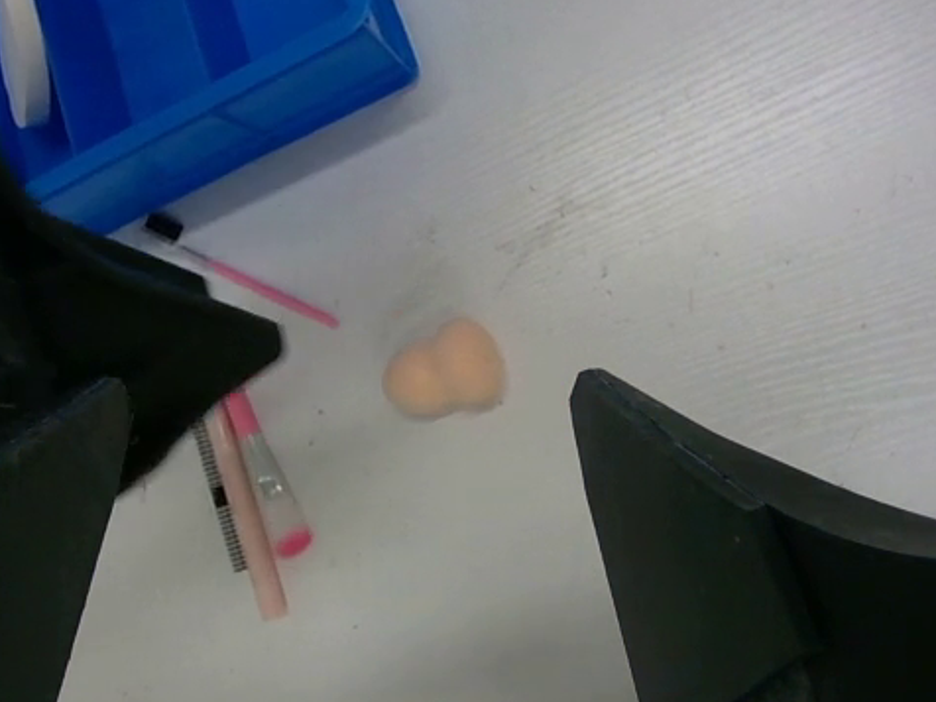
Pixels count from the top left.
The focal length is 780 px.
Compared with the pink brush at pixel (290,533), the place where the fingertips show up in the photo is higher.
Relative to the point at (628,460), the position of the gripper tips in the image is higher.
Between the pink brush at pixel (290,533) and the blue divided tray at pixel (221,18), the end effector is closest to the pink brush.
